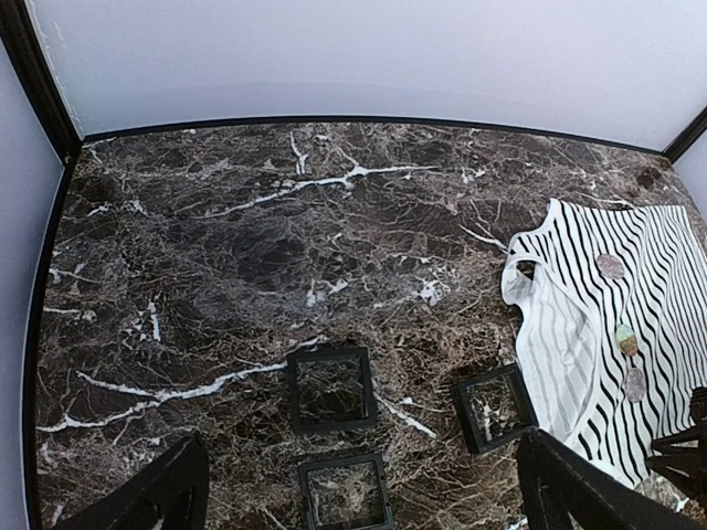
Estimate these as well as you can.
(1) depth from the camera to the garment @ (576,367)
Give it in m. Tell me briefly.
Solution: About 0.351 m.
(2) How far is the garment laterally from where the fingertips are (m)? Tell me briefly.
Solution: Looks like 0.244 m right.
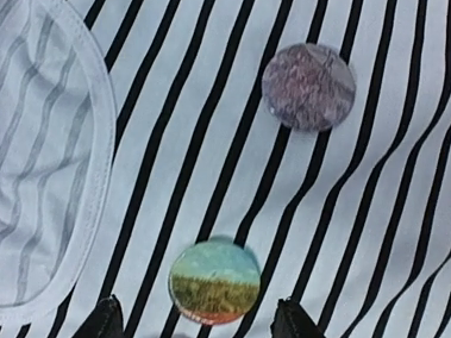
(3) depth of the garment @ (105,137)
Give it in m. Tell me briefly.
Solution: About 0.195 m.
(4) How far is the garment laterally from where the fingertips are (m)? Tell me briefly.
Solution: Looks like 0.046 m left.
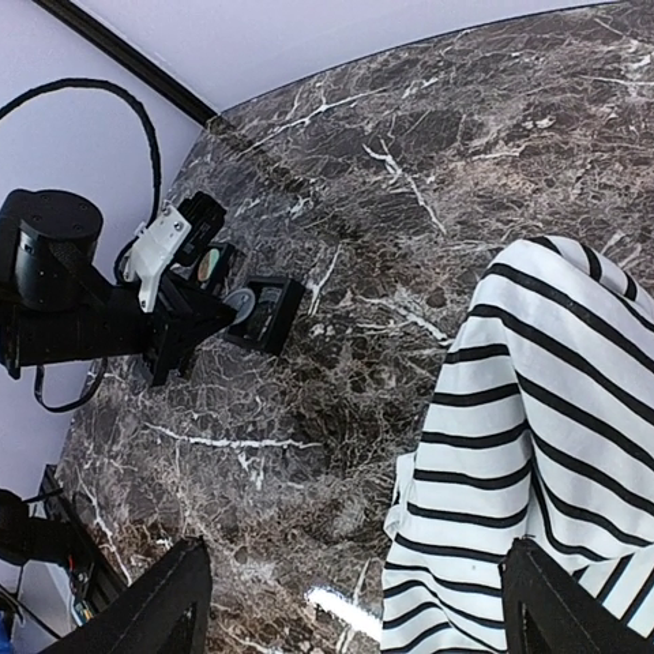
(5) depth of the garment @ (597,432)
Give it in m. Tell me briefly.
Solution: About 0.165 m.
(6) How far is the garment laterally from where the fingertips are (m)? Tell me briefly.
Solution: Looks like 0.095 m right.
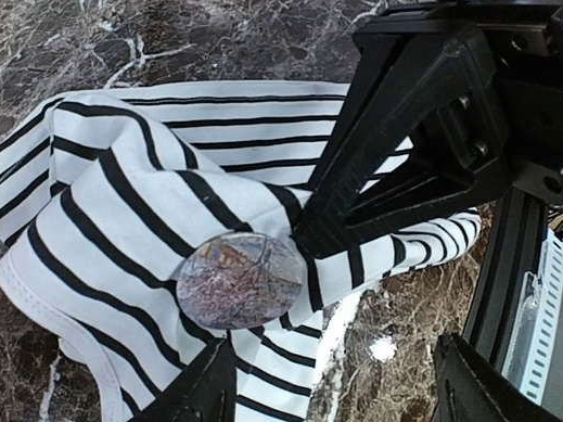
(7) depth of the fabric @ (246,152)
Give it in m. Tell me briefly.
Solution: About 0.258 m.
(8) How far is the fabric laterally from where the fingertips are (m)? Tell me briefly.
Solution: Looks like 0.055 m left.
